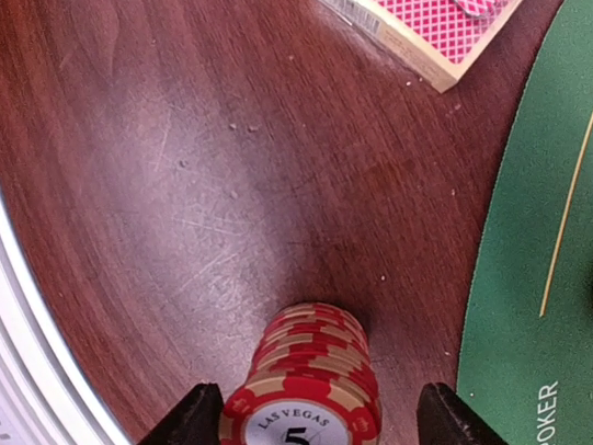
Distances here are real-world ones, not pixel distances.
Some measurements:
d(pixel column 452, row 117, pixel column 537, row 360): 112mm.
3D distance between pixel column 488, row 259 and pixel column 515, row 61: 80mm.
camera depth of pixel column 148, row 423: 154mm.
estimated 3D distance, pixel column 148, row 423 to pixel column 47, row 69: 175mm.
pixel column 452, row 117 depth: 127mm.
pixel column 47, row 69 range from camera: 138mm.
